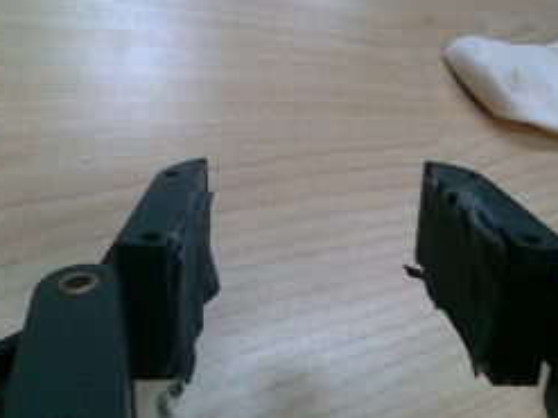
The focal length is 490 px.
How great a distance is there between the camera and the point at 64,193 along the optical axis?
0.131m

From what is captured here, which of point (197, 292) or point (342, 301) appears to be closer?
point (197, 292)

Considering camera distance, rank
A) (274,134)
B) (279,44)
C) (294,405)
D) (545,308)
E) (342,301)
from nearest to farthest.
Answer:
(545,308) → (294,405) → (342,301) → (274,134) → (279,44)

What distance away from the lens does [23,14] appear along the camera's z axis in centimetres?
17.0

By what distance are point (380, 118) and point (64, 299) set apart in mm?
160

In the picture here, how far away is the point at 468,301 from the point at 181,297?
4.9cm

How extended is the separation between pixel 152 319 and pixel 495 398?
105 millimetres

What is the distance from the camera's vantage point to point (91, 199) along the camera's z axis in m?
0.132

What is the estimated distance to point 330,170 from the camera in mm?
171

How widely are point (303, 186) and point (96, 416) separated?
12.0 cm

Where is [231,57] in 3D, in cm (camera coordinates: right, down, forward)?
(-1.9, -6.1, 19.4)

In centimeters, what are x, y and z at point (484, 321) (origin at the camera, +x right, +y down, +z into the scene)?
(3.3, 1.8, 8.0)

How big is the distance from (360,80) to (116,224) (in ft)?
0.429

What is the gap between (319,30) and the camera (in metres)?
0.231

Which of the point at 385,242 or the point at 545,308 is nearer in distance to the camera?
the point at 545,308

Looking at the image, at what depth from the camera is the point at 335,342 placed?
0.130 m

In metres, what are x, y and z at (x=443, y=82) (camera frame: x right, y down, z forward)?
(0.080, -0.062, 0.238)

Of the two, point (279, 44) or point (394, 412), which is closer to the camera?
point (394, 412)

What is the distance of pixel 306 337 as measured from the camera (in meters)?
0.128

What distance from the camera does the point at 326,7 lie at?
0.247 meters

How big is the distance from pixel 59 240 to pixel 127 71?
0.241 feet

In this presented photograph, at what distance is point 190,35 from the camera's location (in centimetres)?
19.5

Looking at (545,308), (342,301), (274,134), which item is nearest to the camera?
(545,308)
